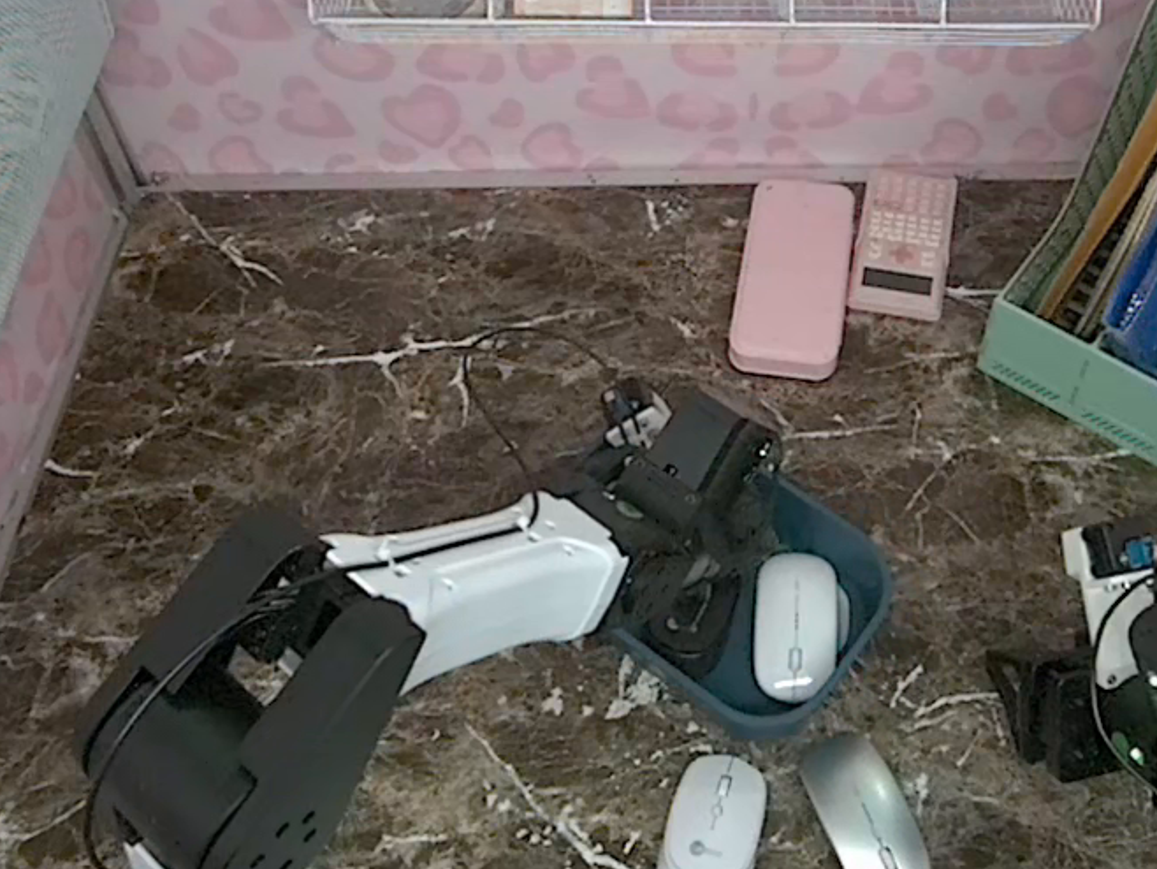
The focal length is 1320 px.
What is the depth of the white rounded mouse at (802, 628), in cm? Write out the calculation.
Edges: (802, 547), (802, 708)
Physical size ≈ 11.3 cm
Size in pixels = 708 - 547 = 161 px
Depth = focal length · physical size / size in pixels = 1320 · 11.3 / 161 = 92.6 cm
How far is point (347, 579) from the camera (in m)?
0.527
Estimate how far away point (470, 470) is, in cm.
103.7
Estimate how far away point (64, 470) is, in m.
1.036
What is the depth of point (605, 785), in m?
0.874
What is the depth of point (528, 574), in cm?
60.2
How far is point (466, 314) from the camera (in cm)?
113.9
